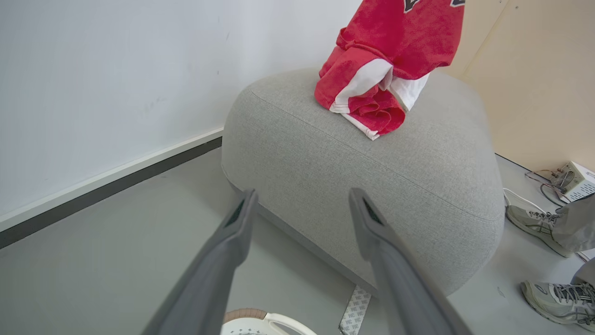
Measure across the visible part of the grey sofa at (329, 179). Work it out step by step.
Actual size ≈ 55.7 cm
Edge pixels: (226, 175), (502, 186)
Size in pixels = √((502 - 226)² + (186 - 175)²) = 276 px
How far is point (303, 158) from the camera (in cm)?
40.4
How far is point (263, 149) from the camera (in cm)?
43.9
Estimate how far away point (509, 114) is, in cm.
132.6
